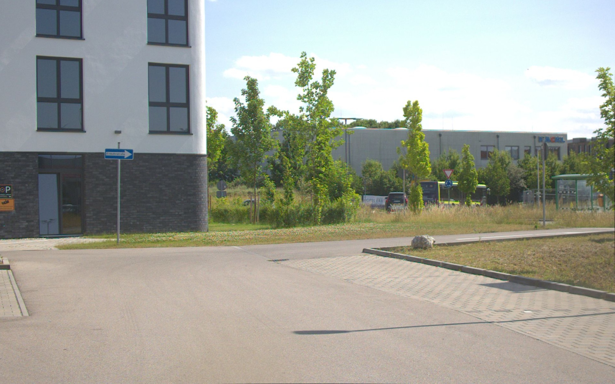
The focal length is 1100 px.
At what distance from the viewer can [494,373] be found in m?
9.34

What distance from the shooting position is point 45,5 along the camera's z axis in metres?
37.1

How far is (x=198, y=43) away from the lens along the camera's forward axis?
40.3 metres

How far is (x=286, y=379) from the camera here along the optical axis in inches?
353

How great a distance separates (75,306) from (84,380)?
5.96 meters

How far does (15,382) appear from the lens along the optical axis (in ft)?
28.1

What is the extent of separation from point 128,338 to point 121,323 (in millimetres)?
1332

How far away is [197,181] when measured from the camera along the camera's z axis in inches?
1577

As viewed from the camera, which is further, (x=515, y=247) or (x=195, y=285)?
(x=515, y=247)

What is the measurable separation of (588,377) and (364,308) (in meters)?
5.64

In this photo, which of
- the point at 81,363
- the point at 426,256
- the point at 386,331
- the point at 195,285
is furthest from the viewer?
the point at 426,256

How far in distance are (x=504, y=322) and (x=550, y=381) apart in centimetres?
436

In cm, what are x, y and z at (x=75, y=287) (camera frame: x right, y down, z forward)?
(-368, 158, 1756)

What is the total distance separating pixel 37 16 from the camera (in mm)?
36949

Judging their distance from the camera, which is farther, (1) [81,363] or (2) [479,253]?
(2) [479,253]

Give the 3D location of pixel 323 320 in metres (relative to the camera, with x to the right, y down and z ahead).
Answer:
(0.21, 1.58, 13.20)

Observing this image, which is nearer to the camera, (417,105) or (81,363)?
(81,363)

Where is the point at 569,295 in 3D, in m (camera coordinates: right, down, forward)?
(4.05, 1.63, 16.81)

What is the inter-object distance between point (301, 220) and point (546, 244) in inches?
596

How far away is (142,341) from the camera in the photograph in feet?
36.6

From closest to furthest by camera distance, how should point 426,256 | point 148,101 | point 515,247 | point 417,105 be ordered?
point 426,256 → point 515,247 → point 148,101 → point 417,105

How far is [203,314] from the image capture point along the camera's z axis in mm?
13748

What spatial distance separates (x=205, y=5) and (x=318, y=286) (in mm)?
23930
